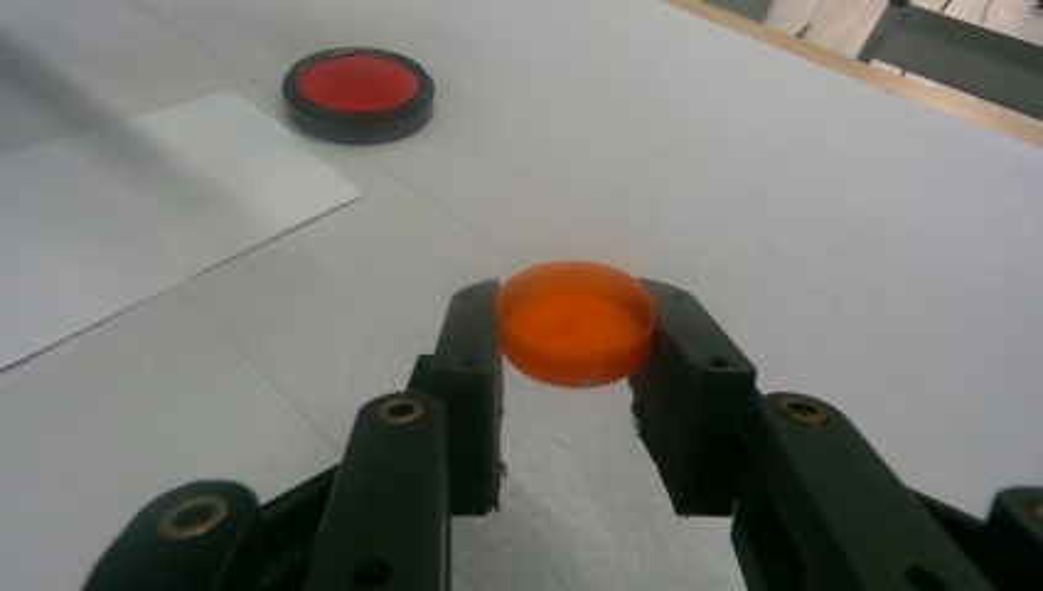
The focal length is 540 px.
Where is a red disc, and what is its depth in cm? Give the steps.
Pixel: (350, 82)
Endpoints: (298, 83), (419, 83)
Size in the image = 419 - 298 = 121 px
Real size ~ 5.5 cm
Depth = focal length * real size / size in the image = 540 * 5.5 / 121 = 24.5 cm
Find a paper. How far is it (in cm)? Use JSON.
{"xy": [153, 195], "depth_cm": 20.1}
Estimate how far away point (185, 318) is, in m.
0.165
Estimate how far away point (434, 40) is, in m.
0.316
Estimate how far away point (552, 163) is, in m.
0.244
